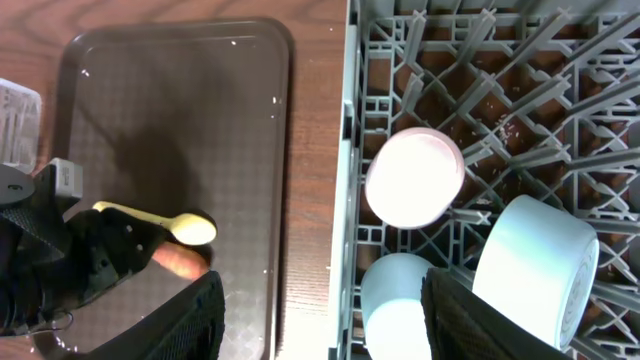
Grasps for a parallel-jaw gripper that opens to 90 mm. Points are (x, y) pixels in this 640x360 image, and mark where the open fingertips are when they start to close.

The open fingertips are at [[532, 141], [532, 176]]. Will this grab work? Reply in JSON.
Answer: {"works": true}

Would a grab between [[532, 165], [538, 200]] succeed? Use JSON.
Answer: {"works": false, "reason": "finger_hits_object"}

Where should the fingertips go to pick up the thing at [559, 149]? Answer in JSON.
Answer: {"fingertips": [[529, 140], [539, 178]]}

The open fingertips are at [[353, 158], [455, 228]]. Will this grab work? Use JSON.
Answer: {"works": true}

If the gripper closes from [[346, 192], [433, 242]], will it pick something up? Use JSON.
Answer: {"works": false, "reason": "slips"}

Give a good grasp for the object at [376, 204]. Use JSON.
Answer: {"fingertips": [[369, 144], [453, 222]]}

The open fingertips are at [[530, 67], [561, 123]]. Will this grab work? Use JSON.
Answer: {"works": true}

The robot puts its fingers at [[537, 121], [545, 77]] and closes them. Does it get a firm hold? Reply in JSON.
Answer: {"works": true}

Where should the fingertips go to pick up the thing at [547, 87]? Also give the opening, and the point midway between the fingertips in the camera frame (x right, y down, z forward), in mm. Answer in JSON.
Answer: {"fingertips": [[522, 83], [543, 118]], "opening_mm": 38, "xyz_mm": [203, -74, 303]}

